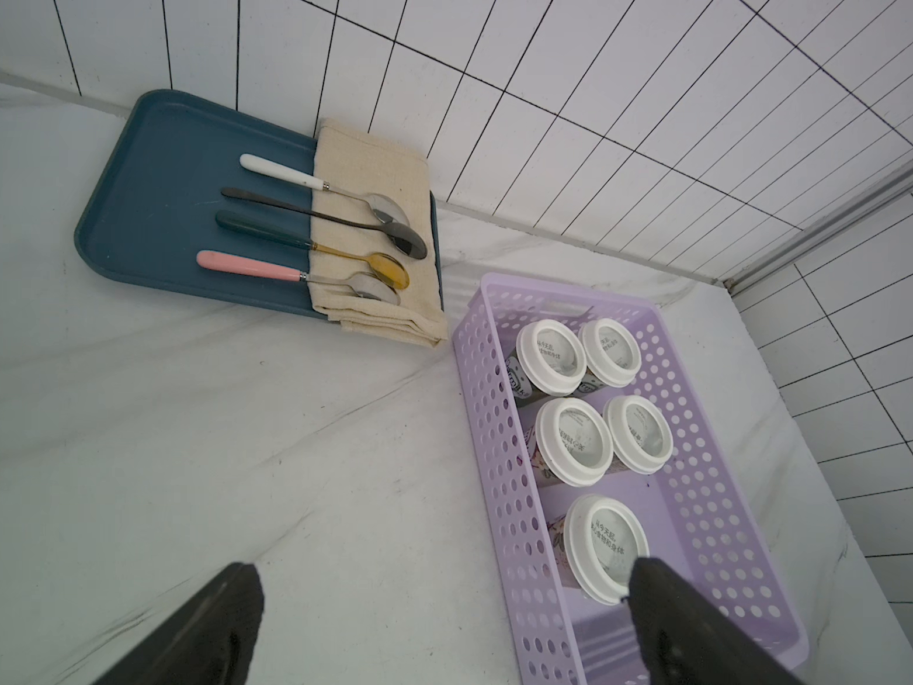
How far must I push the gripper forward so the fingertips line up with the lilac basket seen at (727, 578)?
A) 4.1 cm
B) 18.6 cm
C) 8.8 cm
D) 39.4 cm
B
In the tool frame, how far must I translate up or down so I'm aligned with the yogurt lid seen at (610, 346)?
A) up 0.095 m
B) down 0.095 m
B
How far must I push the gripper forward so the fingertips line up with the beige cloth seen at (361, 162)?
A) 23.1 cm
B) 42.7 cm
B
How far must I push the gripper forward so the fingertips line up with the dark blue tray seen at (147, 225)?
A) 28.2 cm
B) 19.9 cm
A
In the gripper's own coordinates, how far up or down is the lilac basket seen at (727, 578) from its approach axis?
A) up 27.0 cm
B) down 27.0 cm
B
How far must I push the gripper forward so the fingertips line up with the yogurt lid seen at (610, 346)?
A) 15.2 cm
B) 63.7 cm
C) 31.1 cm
C
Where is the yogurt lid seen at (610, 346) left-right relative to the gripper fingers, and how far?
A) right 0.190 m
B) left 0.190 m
A
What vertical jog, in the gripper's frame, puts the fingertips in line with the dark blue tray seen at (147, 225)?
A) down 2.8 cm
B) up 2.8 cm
B
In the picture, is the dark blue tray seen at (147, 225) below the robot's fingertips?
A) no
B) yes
A
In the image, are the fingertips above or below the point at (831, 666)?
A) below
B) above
B
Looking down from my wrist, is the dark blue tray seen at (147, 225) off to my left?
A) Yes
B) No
A
